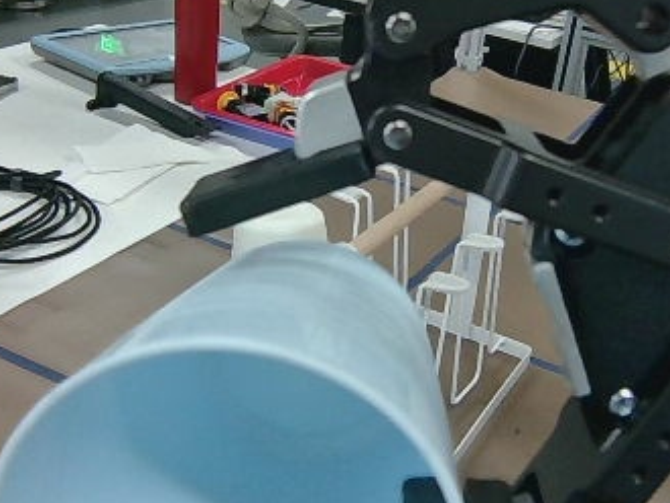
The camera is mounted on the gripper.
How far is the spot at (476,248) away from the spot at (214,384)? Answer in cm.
~53.4 cm

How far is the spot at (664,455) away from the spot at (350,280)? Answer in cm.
~7.1 cm

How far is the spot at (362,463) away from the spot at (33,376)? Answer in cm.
~53.6 cm

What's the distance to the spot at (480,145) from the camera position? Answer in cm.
~16.8 cm

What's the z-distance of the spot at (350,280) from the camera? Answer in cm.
~19.6 cm

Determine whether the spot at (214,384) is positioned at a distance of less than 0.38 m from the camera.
yes

